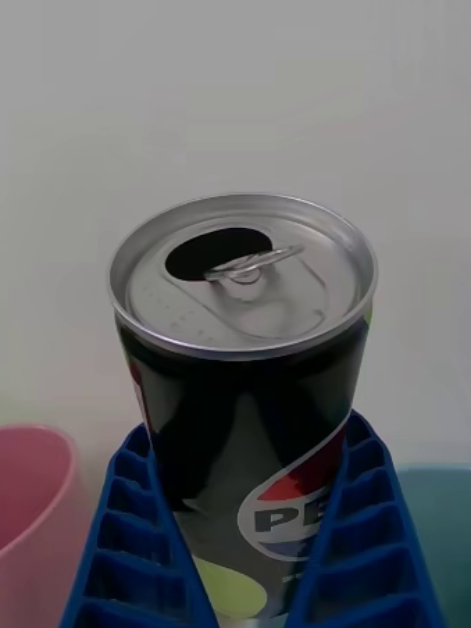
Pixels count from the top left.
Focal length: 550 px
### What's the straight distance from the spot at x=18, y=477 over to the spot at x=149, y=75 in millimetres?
321 mm

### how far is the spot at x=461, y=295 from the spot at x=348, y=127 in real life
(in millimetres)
114 mm

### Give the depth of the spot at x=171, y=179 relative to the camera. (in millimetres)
348 mm

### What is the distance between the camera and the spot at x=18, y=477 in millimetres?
444 mm

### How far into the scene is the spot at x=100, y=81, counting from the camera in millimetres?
340 mm

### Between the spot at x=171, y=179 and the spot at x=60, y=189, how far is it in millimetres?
95 mm

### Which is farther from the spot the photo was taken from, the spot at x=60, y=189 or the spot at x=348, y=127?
the spot at x=60, y=189

